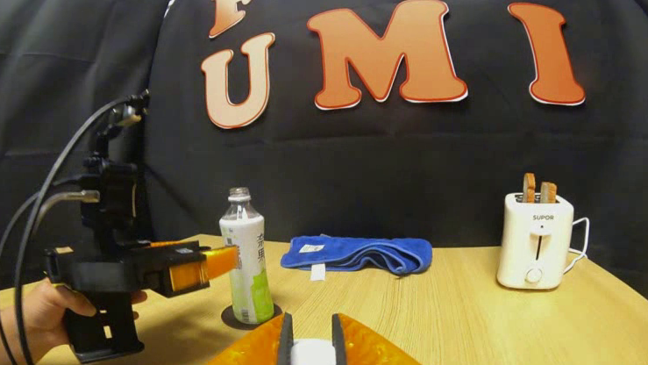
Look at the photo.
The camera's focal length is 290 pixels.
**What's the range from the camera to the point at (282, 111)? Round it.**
0.66 m

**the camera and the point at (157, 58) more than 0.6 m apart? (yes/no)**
yes

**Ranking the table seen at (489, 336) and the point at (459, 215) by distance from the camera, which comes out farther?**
the point at (459, 215)

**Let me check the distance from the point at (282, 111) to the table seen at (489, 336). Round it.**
0.65 m

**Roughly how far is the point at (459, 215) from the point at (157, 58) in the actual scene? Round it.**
1.25 m

